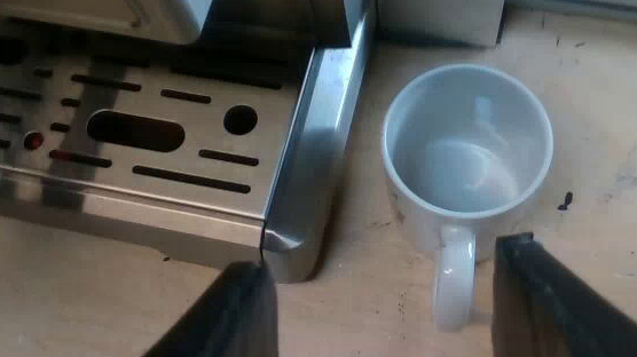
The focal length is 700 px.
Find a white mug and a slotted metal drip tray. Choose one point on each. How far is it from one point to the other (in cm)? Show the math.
White mug: pixel (468, 134), depth ≈ 41.4 cm
Slotted metal drip tray: pixel (154, 136), depth ≈ 39.8 cm
Gap across the image ≈ 18.1 cm
Depth gap = 41.4 − 39.8 = 1.6 cm
Distance = √(gap across the image² + depth gap²) = √(18.1² + 1.6²) = 18.2 cm
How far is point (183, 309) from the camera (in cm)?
40.8
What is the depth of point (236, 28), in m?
0.411
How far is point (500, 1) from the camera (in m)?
0.414
